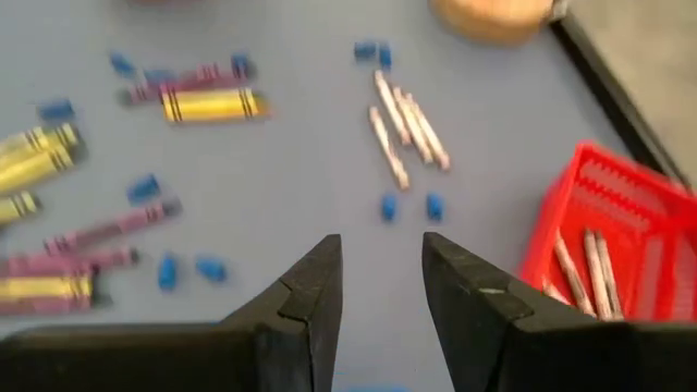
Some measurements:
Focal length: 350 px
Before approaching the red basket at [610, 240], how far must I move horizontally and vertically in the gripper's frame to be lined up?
21.5 centimetres to the right, 8.8 centimetres down
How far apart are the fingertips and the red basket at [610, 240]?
Approximately 29.2 centimetres
